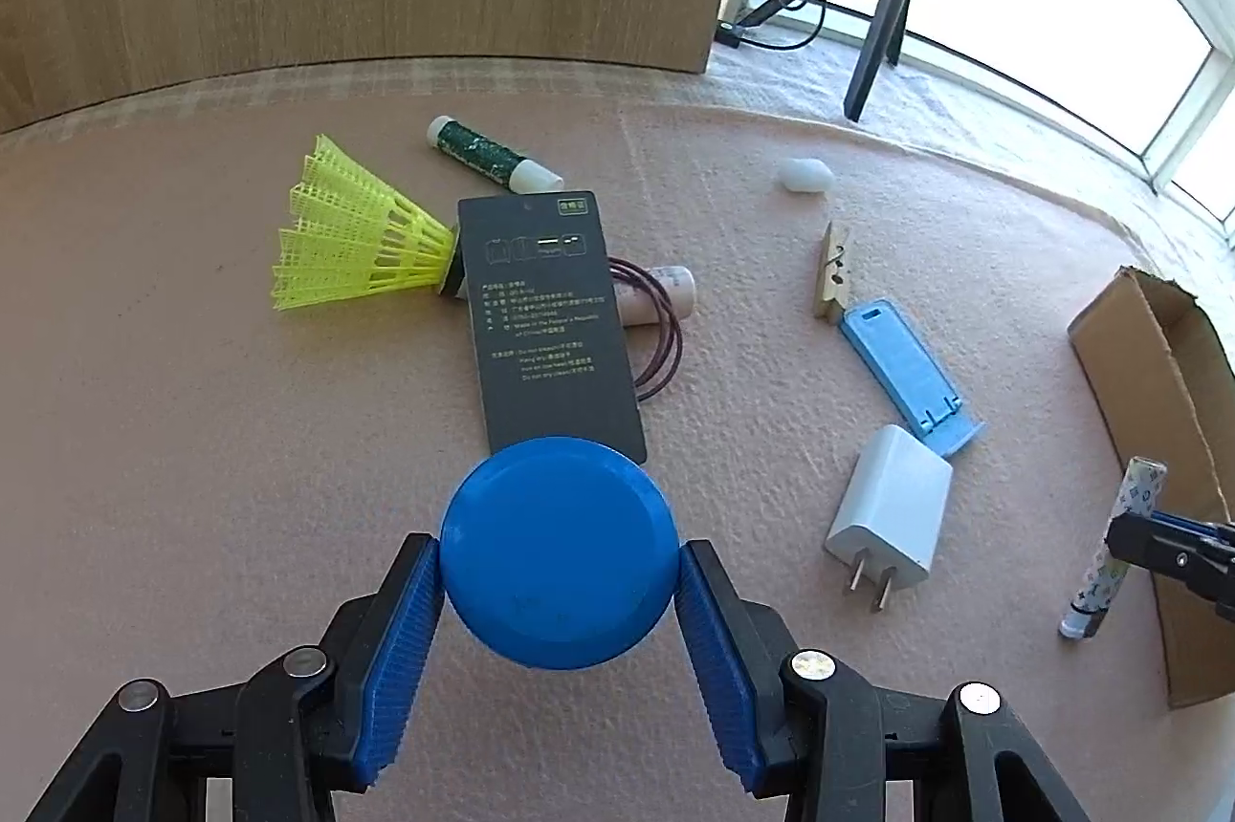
I need the width of the blue disc. Round it.
5 centimetres

How far does the white cap near column 537, row 175 lie from the point of view of this shot? Round it.
24 centimetres

Camera-to-yellow shuttlecock range? Round it.
18 centimetres

